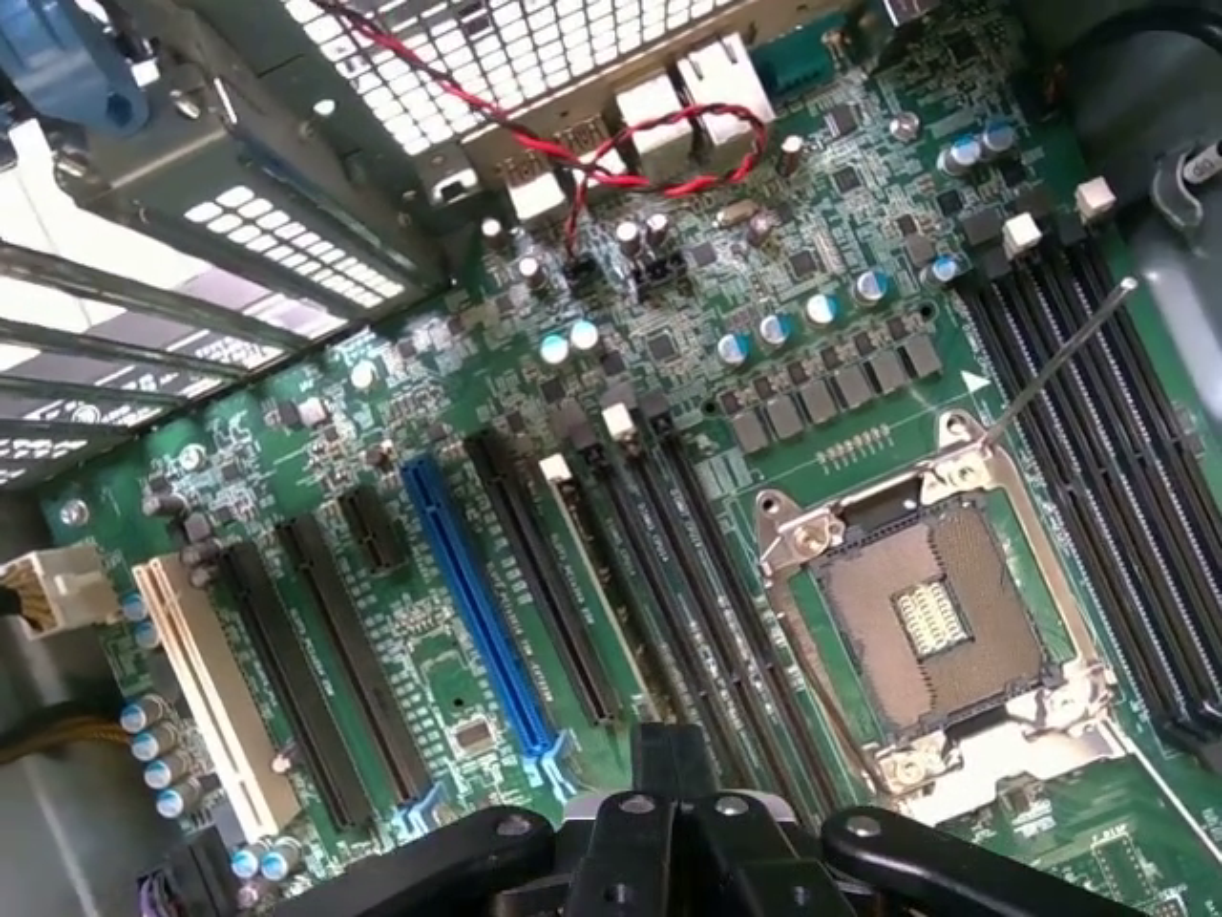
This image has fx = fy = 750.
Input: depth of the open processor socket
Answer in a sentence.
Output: I'd estimate 0.212 meters.
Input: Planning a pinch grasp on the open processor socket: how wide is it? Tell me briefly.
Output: The open processor socket: about 0.076 meters.
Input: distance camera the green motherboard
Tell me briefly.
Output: Somewhere near 0.214 meters.
